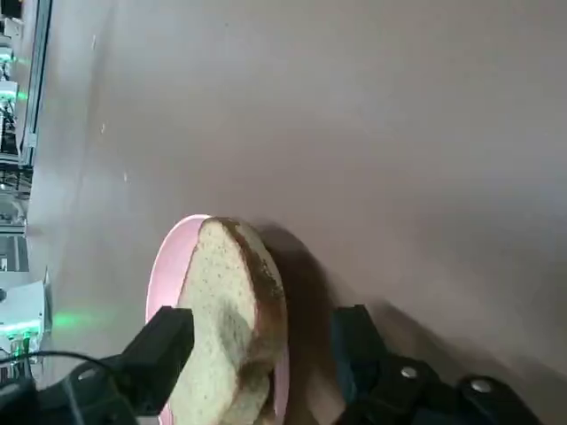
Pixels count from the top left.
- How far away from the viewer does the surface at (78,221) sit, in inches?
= 28.6
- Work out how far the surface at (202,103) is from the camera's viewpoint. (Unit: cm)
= 33.8
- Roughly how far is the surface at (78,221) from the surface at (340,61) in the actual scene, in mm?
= 712
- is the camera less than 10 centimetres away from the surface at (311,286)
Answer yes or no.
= no
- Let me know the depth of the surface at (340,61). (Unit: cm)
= 20.8
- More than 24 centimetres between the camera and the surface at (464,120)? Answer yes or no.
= no
